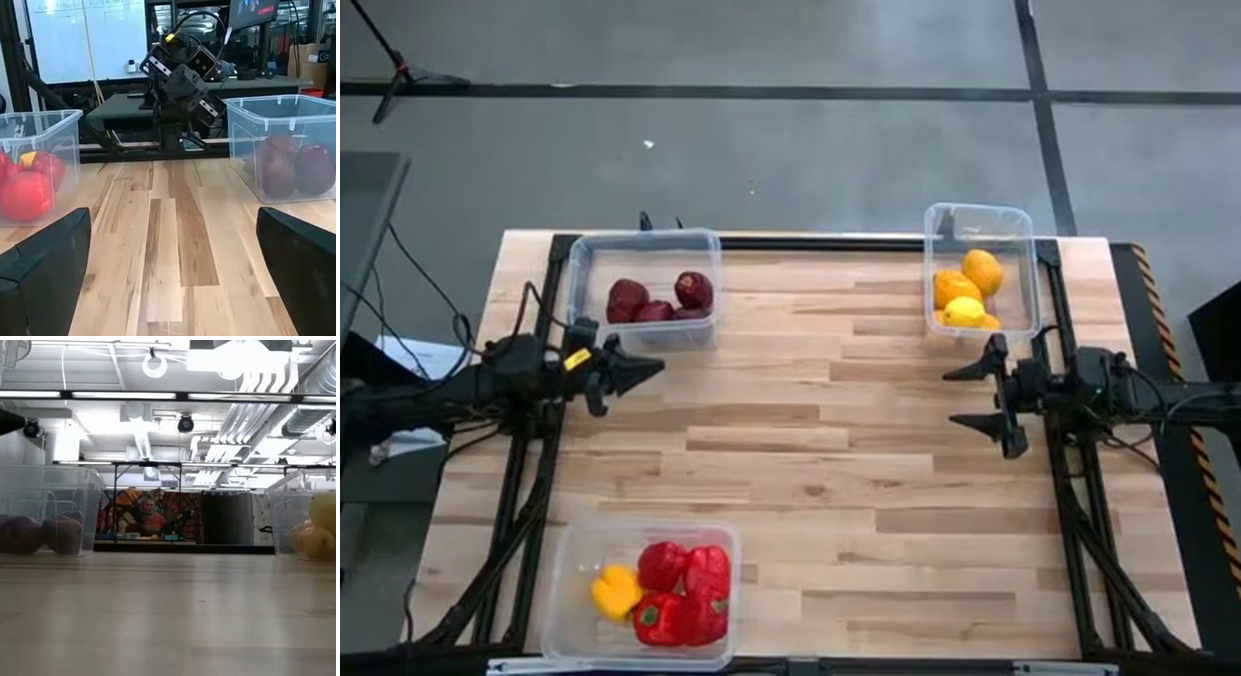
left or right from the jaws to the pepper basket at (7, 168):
Left.
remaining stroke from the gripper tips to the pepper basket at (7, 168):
32.6 cm.
